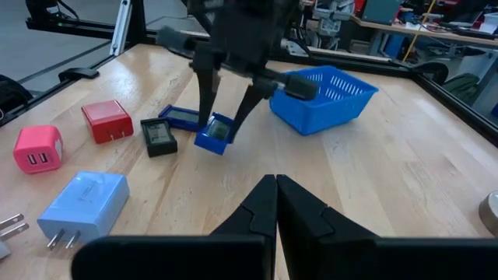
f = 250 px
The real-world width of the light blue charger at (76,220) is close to 5.0 centimetres.
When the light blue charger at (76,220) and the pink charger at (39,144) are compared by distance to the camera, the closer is the light blue charger.
